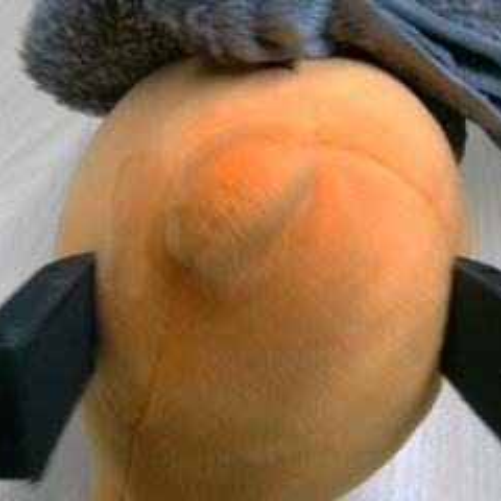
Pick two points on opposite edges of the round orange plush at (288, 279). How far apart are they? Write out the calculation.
Real size ≈ 6.6 cm
Endpoints: (99, 282), (448, 277)
Size in pixels = √((448 − 99)² + (282 − 277)²) = 349 px
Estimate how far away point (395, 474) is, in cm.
14.9
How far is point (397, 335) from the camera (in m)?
0.079
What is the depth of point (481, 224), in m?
0.217
